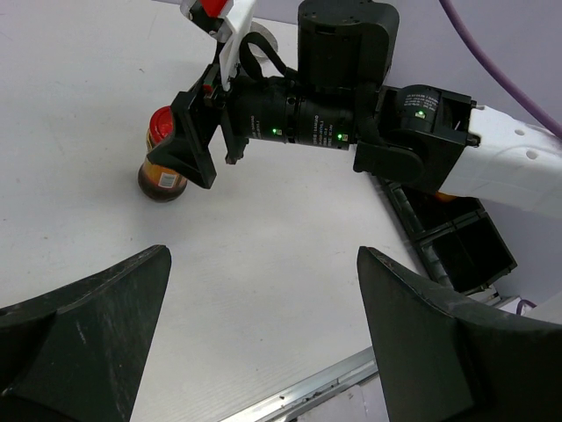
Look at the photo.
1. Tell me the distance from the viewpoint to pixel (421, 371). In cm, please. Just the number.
8.6
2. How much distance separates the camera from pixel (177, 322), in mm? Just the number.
432
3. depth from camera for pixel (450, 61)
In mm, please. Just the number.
788
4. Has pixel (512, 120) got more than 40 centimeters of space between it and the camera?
no
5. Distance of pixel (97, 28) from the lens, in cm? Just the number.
55.4
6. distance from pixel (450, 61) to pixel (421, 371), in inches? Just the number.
34.8
